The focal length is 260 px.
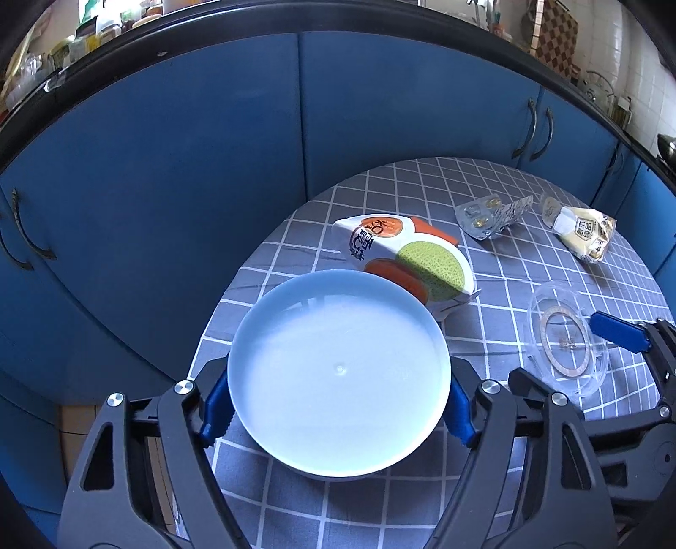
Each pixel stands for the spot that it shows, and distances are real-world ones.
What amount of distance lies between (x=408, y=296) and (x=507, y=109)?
1.179ft

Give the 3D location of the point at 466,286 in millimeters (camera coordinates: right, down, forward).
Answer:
(61, 6, 113)

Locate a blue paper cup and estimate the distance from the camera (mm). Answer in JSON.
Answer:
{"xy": [338, 372], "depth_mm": 75}

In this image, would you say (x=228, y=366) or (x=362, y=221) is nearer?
(x=228, y=366)

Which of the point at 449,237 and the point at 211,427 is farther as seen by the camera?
the point at 449,237

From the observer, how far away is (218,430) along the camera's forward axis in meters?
0.066

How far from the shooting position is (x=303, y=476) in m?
0.088

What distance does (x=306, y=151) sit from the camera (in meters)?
0.239

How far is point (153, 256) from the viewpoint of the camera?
252mm

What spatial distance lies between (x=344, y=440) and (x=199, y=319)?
1.225 ft

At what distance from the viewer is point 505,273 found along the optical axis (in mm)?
163

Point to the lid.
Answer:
(566,346)

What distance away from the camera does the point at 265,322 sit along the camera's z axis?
0.275 feet

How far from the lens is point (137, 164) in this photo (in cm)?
17.2

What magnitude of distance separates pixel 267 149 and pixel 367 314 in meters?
0.201

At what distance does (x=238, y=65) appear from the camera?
0.150 m

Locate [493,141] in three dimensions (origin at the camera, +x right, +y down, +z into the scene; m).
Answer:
(0.226, -0.189, 0.293)

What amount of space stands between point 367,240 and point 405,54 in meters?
0.207

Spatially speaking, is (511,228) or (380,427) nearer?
(380,427)
